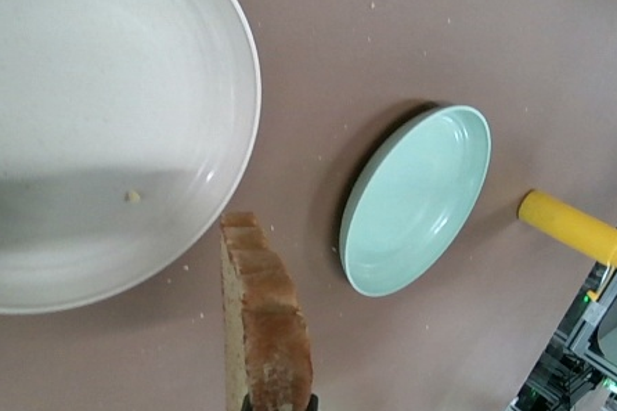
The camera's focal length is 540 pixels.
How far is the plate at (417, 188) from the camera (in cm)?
50.2
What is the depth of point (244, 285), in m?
0.15
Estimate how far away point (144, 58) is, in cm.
27.7
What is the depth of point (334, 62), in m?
0.38
